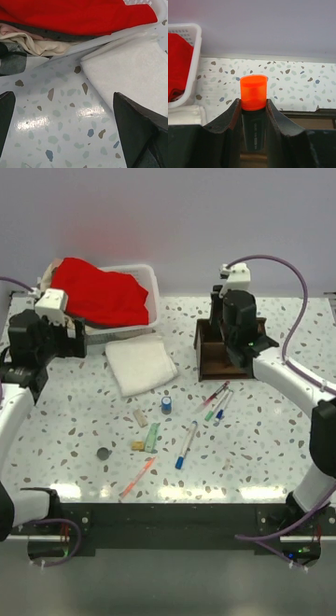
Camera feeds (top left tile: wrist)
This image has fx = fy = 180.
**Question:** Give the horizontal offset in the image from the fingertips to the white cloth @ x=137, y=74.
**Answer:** Right by 14.1 centimetres

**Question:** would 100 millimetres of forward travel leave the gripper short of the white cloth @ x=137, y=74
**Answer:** Yes

